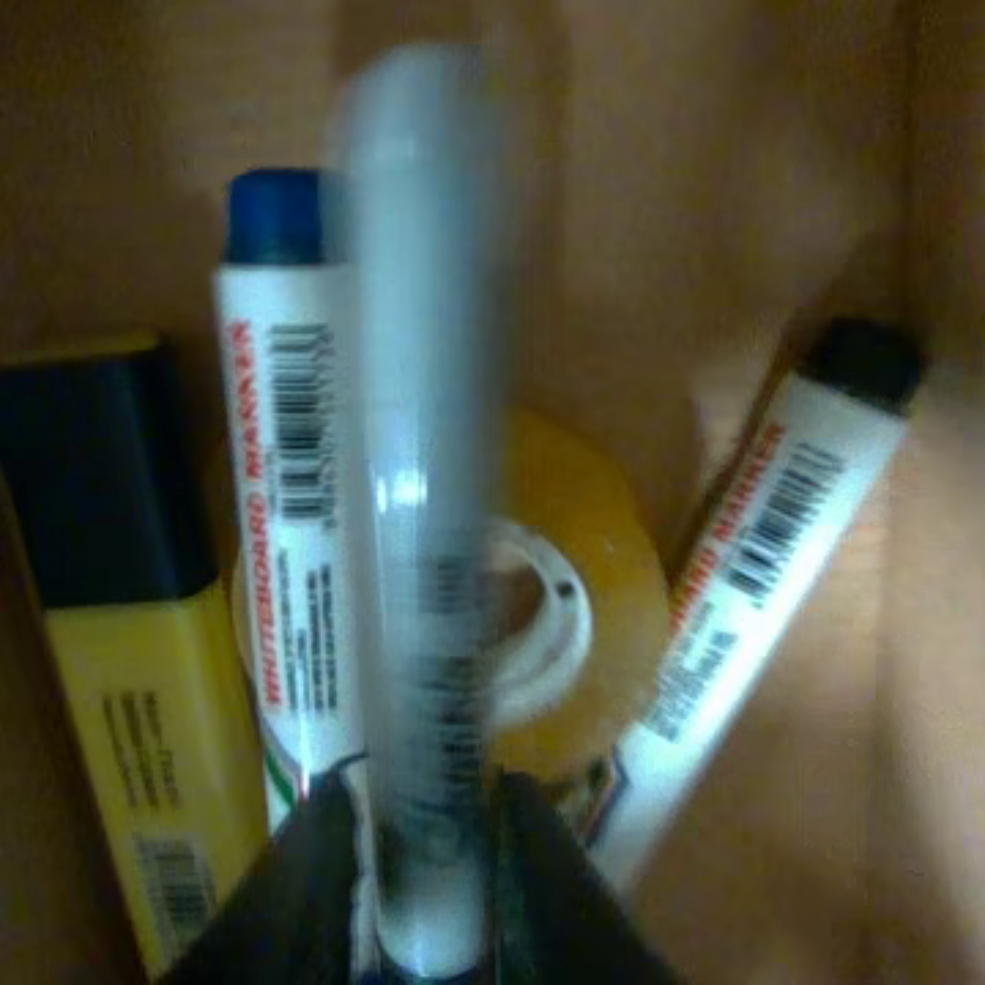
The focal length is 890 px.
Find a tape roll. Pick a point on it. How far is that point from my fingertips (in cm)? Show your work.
Where the fingertips would meet: at (428, 815), depth ≈ 9.5 cm
Tape roll: at (575, 655), depth ≈ 11.7 cm
Ahead = object depth − fingertip depth = 11.7 − 9.5 = 2.2 cm
Right of the fingertips ≈ 1.9 cm
Down from the fingertips ≈ -1.3 cm
Distance = √(ahead² + right² + down²) = √(2.2² + 1.9² + (-1.3)²) = 3.2 cm
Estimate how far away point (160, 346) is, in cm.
11.9
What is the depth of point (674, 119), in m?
0.114
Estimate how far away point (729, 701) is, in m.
0.122
